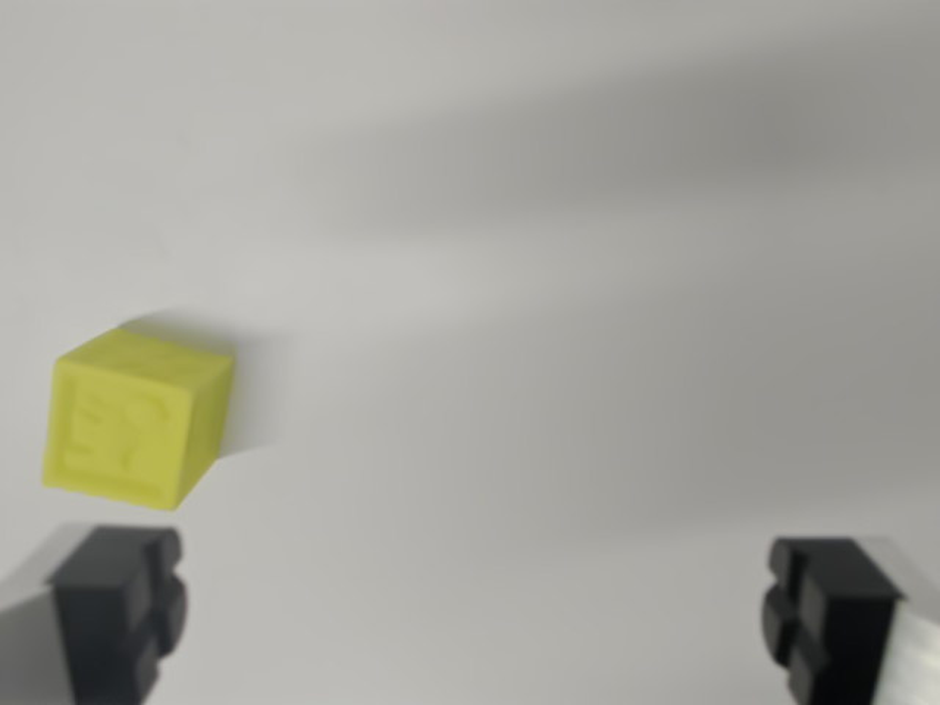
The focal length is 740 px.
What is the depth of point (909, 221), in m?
0.331
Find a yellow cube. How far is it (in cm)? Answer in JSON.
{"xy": [135, 417], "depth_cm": 29.8}
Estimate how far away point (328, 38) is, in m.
0.309
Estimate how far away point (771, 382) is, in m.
0.347
